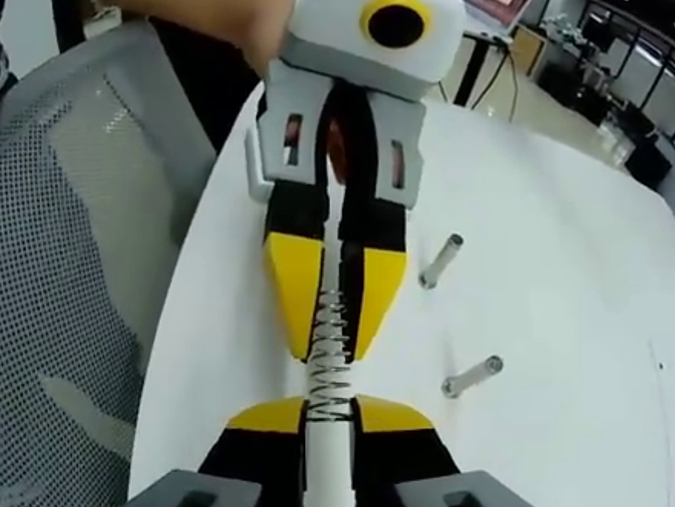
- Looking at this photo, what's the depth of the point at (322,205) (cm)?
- Estimated at 12.6 cm.
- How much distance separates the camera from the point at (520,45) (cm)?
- I'd estimate 338.9 cm.
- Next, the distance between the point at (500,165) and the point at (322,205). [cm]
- Roughly 40.4 cm in a straight line.
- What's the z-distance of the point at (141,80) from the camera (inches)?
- Its depth is about 8.6 in.
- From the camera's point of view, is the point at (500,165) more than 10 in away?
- yes
